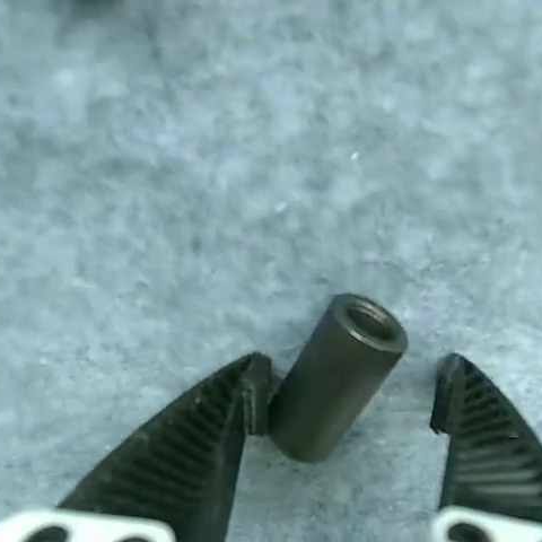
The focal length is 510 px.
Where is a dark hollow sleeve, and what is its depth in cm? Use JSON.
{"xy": [334, 374], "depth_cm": 9.9}
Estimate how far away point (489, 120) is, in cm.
9.0
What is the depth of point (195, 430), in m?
0.093
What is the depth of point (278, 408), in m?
0.110
